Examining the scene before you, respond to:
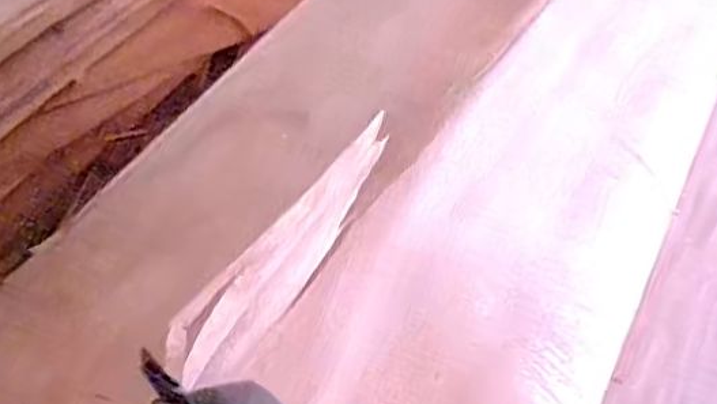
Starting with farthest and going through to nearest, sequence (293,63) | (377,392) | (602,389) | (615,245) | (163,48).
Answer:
1. (163,48)
2. (293,63)
3. (615,245)
4. (602,389)
5. (377,392)

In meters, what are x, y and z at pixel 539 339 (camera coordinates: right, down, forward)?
(0.123, 0.093, 0.531)

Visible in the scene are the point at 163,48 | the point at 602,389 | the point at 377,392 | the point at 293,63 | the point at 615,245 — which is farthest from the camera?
the point at 163,48

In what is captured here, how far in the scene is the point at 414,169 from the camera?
56.4 centimetres

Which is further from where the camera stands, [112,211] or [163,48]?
[163,48]

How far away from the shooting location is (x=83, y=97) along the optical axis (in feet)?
4.99

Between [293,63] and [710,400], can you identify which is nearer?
[710,400]

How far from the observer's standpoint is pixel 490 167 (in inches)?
22.92

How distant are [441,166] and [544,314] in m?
0.13

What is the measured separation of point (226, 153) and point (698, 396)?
43.3cm

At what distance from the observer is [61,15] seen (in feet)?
4.88

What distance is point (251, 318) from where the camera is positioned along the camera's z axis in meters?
0.46

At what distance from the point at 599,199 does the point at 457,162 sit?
0.12 meters

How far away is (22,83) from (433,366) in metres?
1.23

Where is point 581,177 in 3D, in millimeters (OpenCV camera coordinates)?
(175, -20, 608)

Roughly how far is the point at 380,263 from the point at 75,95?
118.6 centimetres

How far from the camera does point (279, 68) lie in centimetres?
76.8

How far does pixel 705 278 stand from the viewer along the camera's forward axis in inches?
25.72

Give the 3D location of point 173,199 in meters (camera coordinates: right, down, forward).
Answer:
(-0.166, -0.003, 0.673)

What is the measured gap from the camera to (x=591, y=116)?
0.64 metres

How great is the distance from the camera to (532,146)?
1.985 ft

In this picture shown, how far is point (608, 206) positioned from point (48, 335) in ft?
1.49

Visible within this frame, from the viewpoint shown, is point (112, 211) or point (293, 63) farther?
point (293, 63)
